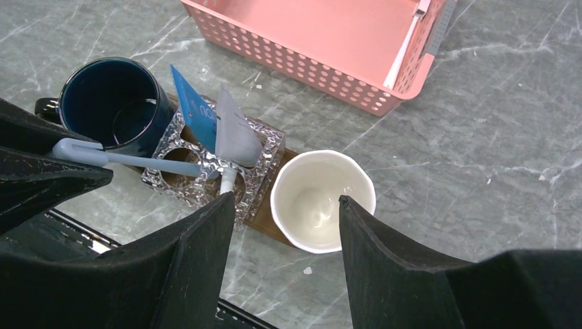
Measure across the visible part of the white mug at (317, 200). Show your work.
True span ≈ 8.0 cm
Edges: (286, 236), (354, 161)
Apparent span = √((354 - 286)² + (236 - 161)²) = 101 px
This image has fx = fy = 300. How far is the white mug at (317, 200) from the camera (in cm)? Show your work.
Depth = focal length · true span / apparent span = 300 · 8.0 / 101 = 23.8 cm
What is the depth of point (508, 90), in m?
0.42
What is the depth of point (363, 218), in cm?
10.8
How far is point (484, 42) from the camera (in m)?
0.43
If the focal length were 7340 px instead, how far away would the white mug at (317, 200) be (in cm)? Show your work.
Depth = focal length · true span / apparent span = 7340 · 8.0 / 101 = 581.4 cm
